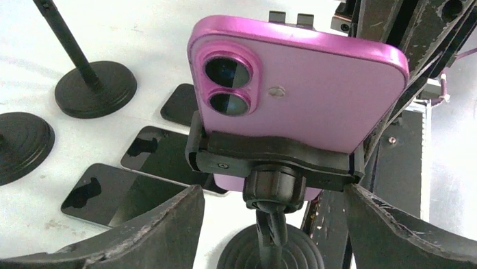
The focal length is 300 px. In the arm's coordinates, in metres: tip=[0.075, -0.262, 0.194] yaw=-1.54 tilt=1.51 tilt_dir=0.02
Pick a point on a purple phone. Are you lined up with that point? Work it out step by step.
Purple phone: at (303, 84)
Where the gripper would land, going straight down: (271, 188)
Gap right in the image ≈ 0.008 m
Gap up in the image ≈ 0.002 m
Image right, in the arm's axes = (cos(yaw), sin(yaw)) = (cos(-1.54), sin(-1.54)) = (0.031, -1.000)
Image up, in the arm's axes = (-sin(yaw), cos(yaw)) = (1.000, 0.031)
Move = gap right * image right + gap up * image up = 0.008 * (0.031, -1.000) + 0.002 * (1.000, 0.031) = (0.002, -0.008) m
Goal = tip + move = (0.075, -0.262) + (0.002, -0.008) = (0.077, -0.270) m
Length of the move = sqrt(0.002^2 + (-0.008)^2) = 0.008 m
Lined up (within 0.02 m)? 0.008 < 0.02, so yes
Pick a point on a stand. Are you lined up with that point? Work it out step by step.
Stand: at (19, 135)
Where the gripper would land, going straight down: (271, 188)
Gap right in the image ≈ -0.325 m
Gap up in the image ≈ 0.171 m
Image right, in the arm's axes = (cos(yaw), sin(yaw)) = (cos(-1.54), sin(-1.54)) = (0.031, -1.000)
Image up, in the arm's axes = (-sin(yaw), cos(yaw)) = (1.000, 0.031)
Move = gap right * image right + gap up * image up = -0.325 * (0.031, -1.000) + 0.171 * (1.000, 0.031) = (0.161, 0.330) m
Goal = tip + move = (0.075, -0.262) + (0.161, 0.330) = (0.236, 0.068) m
Length of the move = sqrt(0.161^2 + 0.330^2) = 0.367 m
Lined up (within 0.02 m)? 0.367 >= 0.02, so no
